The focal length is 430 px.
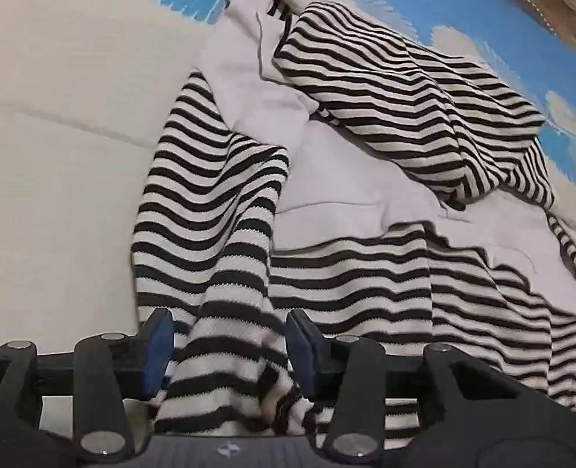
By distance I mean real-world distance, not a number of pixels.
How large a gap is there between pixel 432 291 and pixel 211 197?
175 mm

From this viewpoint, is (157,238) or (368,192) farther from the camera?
(368,192)

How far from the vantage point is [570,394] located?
0.301 m

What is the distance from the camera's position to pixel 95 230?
237mm

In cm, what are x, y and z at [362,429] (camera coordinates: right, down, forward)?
(1.3, 3.3, 6.6)

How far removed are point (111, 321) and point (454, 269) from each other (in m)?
0.256

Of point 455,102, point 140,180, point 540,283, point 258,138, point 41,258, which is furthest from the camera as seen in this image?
point 455,102

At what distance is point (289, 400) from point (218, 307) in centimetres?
5.4

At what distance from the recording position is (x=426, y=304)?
0.935ft

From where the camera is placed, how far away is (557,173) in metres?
0.534

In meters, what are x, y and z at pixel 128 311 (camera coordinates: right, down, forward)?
(-0.087, 0.044, 0.222)

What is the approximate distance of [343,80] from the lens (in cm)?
36.3

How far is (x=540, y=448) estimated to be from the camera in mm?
55

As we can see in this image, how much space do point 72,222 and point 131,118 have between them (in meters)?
0.098

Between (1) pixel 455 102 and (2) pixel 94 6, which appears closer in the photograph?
(2) pixel 94 6

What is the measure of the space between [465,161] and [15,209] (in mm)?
351

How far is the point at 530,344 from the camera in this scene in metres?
0.322

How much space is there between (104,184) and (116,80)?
0.346 ft

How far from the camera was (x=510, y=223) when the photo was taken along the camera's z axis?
1.294ft

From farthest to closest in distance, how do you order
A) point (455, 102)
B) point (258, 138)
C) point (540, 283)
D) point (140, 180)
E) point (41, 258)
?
point (455, 102) > point (540, 283) > point (258, 138) > point (140, 180) > point (41, 258)

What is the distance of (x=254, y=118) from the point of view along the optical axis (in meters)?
0.325

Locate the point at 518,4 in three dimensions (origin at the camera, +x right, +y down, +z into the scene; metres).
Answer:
(0.767, -0.713, 1.084)
